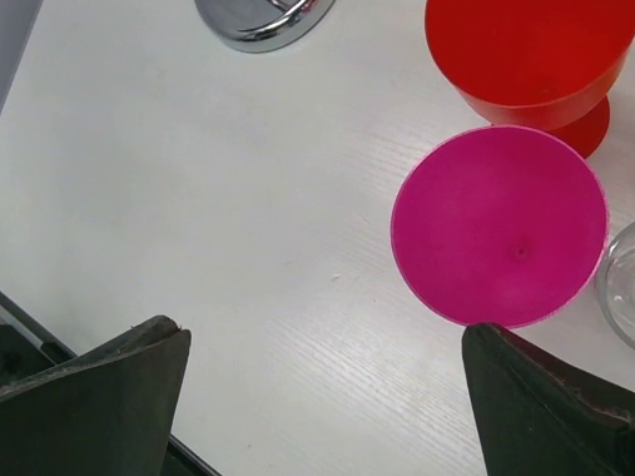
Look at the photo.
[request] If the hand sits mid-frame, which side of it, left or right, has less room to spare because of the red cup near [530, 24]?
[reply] Right.
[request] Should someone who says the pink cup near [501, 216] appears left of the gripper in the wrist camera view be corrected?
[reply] Yes.
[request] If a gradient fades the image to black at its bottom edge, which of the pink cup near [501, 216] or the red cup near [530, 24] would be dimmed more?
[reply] The pink cup.
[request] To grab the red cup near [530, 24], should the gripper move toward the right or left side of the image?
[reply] Right.
